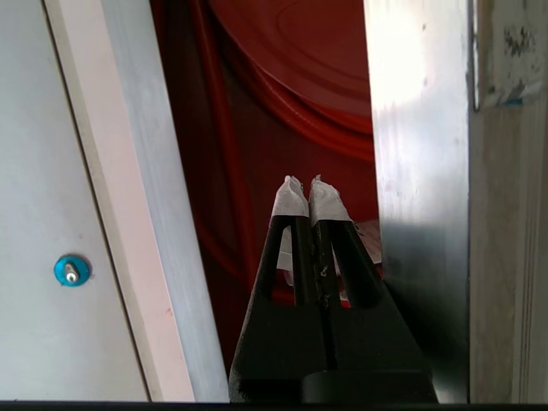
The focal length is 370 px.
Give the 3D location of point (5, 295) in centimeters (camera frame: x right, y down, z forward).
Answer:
(-37.7, 12.6, 51.0)

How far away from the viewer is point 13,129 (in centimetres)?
47.6

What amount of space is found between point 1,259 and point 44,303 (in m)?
0.083

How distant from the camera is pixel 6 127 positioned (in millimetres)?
474

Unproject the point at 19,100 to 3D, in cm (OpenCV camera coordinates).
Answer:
(-32.9, -13.5, 47.1)

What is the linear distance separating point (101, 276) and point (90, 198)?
11.6 centimetres

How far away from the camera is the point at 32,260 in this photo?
0.509m

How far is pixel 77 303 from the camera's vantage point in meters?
0.531

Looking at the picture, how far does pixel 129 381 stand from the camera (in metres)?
0.570

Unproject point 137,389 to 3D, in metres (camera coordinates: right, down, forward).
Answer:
(-0.216, 0.290, 0.572)

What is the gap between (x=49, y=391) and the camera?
549 millimetres

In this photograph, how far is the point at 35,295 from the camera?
518 mm

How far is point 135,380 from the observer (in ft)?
1.863

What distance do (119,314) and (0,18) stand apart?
0.417 m

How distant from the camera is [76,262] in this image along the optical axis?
51.8cm
